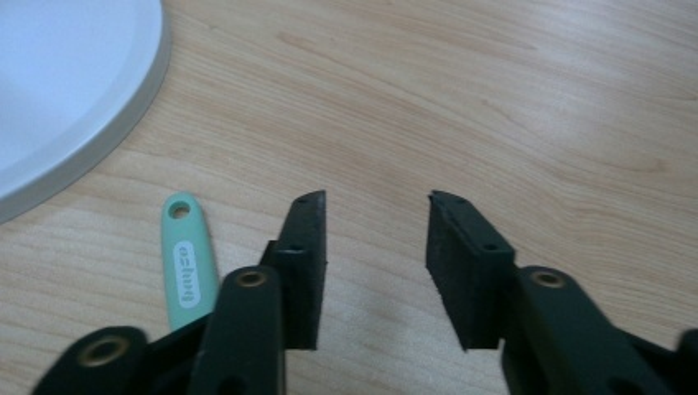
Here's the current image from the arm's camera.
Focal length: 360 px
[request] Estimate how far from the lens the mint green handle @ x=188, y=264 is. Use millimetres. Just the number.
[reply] 126
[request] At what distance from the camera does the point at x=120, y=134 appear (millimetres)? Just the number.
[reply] 151
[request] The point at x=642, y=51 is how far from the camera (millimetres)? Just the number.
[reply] 220
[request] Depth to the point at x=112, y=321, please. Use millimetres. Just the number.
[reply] 121
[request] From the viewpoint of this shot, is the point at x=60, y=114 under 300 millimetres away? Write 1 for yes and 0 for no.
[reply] 1
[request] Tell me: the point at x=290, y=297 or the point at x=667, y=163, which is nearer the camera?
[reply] point at x=290, y=297
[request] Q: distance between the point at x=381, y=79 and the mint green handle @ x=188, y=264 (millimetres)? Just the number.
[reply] 127
